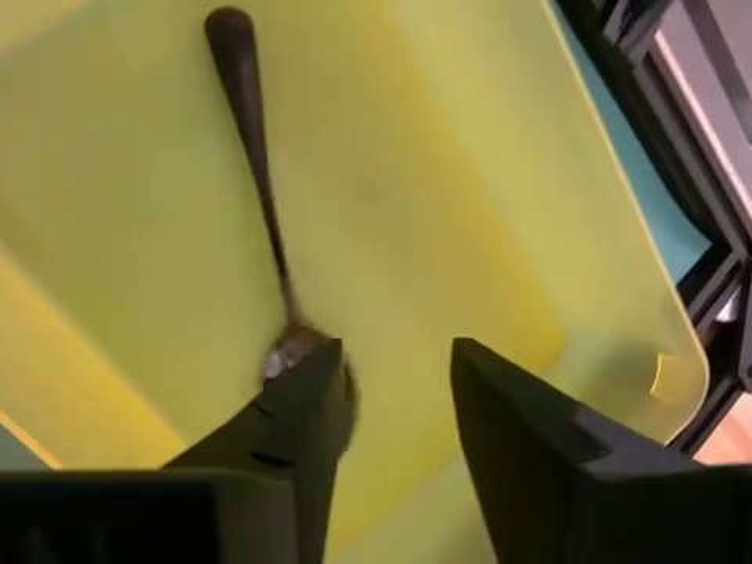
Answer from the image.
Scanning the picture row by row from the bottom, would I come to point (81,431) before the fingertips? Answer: Yes.
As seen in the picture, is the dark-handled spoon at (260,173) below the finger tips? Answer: No.
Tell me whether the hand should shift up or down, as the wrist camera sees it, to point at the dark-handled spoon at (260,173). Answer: Shift up.
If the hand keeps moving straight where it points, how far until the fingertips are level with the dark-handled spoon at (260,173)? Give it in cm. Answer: 9.8cm.
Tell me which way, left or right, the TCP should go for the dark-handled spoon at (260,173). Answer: Pretty sure it's left.
